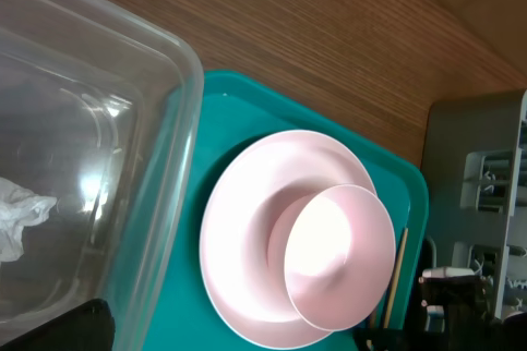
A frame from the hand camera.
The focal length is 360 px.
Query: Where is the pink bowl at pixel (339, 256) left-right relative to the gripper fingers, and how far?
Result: It comes to 5.5 centimetres right.
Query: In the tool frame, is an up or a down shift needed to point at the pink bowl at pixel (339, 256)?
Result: You'd move down.
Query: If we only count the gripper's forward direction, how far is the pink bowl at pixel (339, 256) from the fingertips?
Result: Something like 21.5 centimetres.
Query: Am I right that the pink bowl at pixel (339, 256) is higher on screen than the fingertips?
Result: Yes.
